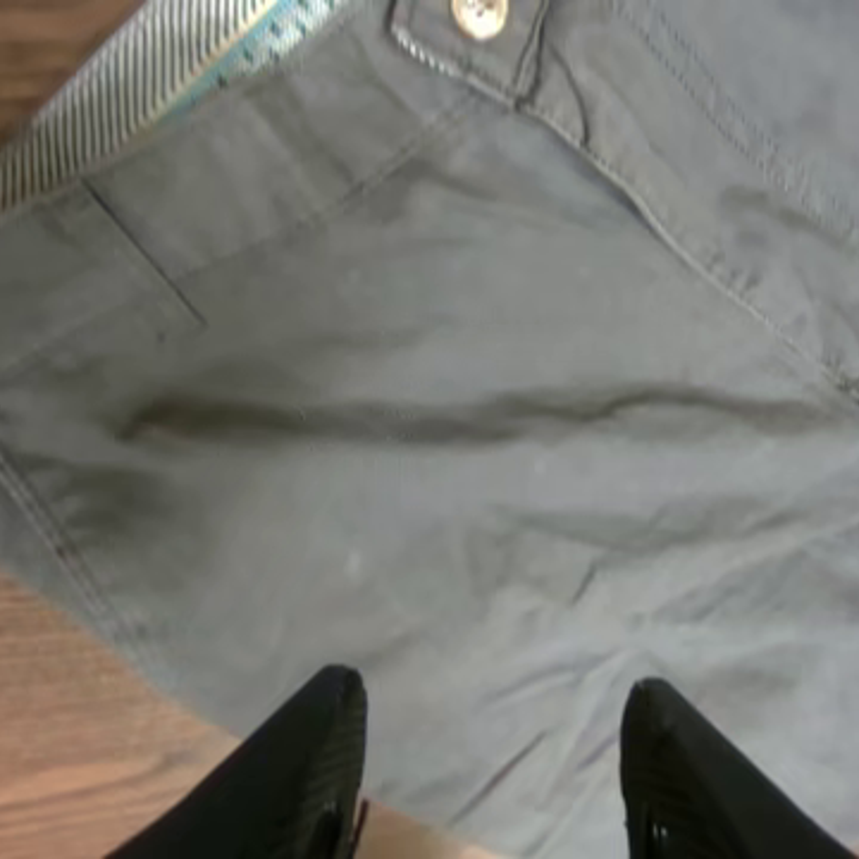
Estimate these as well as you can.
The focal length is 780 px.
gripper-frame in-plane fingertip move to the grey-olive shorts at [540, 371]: Right: 14mm / down: 25mm.
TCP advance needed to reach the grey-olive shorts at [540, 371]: 174mm.
